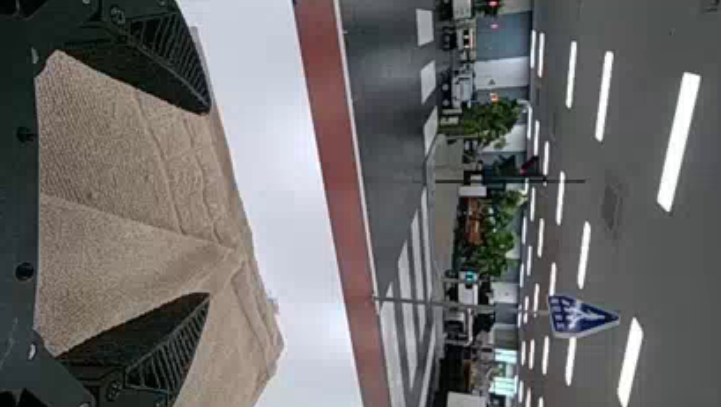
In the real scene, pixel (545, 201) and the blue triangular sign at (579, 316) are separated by twenty-seven feet, point to point.
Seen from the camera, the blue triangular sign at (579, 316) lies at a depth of ten feet.
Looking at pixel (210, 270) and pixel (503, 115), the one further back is pixel (503, 115).
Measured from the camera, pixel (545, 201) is thirty-four feet away.
